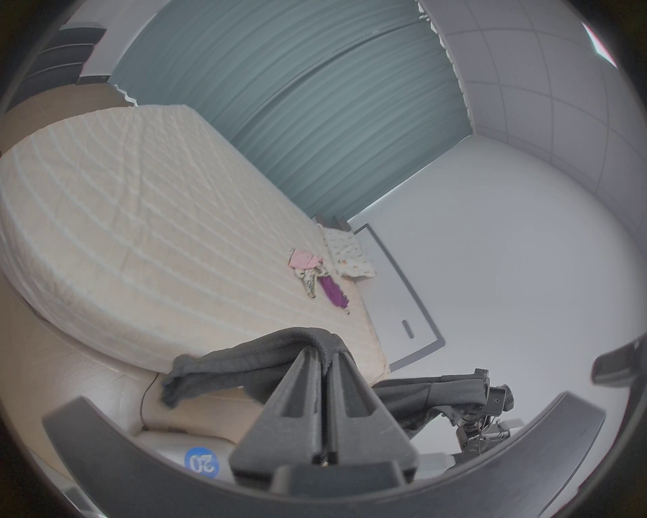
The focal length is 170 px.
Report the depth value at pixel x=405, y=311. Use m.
1.24
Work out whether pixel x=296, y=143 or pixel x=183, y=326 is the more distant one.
pixel x=296, y=143
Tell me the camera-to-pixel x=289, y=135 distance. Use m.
1.47
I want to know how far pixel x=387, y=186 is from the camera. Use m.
2.06
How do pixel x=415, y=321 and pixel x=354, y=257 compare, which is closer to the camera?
pixel x=415, y=321
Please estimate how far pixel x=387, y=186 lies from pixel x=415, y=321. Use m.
1.66
